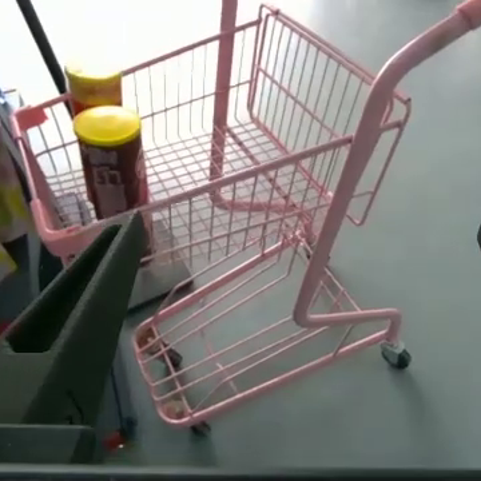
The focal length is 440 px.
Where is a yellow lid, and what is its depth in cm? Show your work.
Position in the image: (107, 126)
Endpoints: (74, 126), (139, 126)
Span in pixels = 139 - 74 = 65 px
Real span: about 6.5 cm
Depth = focal length * real span / span in pixels = 440 * 6.5 / 65 = 44.0 cm
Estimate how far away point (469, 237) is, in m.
1.430
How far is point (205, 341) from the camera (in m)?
1.165
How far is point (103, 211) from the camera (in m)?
0.513
